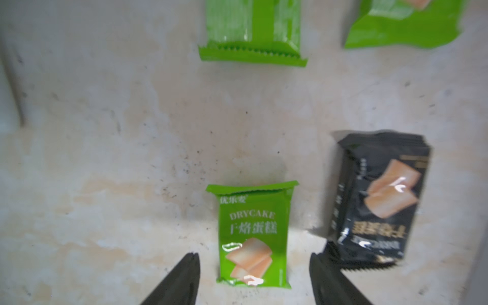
Image-frame vertical shift to point the fingers at the green cookie packet at (419, 23): up
lateral and vertical fingertip move to the black packet at (385, 159): 7.6 cm to the right; 4.4 cm up
the black packet at (385, 159) forward offset from fingertips along the tool axis: 2.1 cm
the green cookie packet at (419, 23) side relative to gripper (left/right): right
measured depth of the green cookie packet at (419, 23): 8.0 cm
